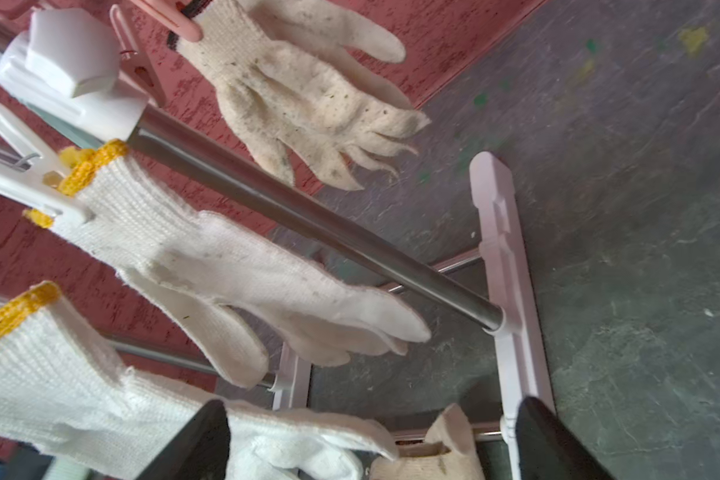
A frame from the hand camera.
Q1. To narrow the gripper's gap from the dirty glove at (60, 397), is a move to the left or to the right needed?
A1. left

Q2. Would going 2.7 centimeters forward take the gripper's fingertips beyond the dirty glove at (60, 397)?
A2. no

